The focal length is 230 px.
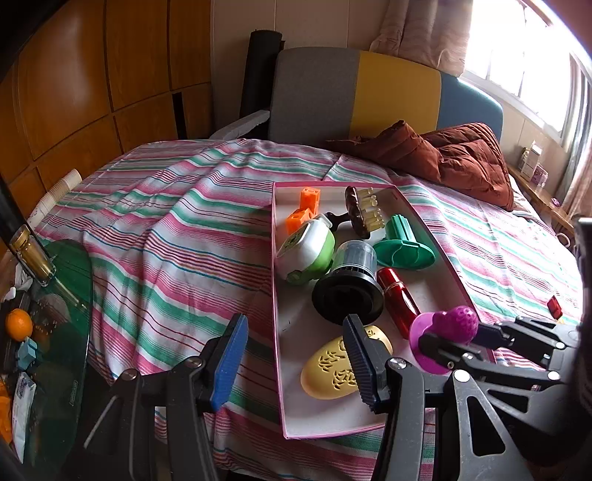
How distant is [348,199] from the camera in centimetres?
23.8

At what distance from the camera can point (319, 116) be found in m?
0.862

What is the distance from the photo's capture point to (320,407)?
0.144 metres

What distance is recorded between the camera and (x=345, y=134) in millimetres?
879

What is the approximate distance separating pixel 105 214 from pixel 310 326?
16.33 inches

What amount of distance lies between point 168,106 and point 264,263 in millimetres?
1118

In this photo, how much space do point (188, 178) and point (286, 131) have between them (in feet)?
2.386

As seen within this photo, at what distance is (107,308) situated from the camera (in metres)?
0.179

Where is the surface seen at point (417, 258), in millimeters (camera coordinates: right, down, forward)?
(134, -1, 223)

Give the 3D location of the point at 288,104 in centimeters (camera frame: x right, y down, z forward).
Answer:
(-2.7, -70.4, 86.1)

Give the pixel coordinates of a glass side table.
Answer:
(56, 315)

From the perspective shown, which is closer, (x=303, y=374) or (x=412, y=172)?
(x=303, y=374)

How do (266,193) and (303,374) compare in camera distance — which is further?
(266,193)

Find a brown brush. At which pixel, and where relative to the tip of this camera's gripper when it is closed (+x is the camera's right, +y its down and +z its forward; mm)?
(361, 217), offset (73, -80, 105)

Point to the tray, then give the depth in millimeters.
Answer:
[276, 333], 156 millimeters

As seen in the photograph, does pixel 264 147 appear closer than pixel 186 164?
No

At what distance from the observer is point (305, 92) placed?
0.810 m

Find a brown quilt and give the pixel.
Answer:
[455,155]

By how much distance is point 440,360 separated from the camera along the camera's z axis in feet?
0.384

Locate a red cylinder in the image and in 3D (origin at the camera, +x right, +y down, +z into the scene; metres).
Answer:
(398,296), at (0.094, 0.034, 0.188)

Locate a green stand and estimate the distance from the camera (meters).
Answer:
(403, 246), 0.218 meters

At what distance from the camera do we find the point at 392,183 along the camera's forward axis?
0.402m

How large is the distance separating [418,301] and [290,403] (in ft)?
0.523
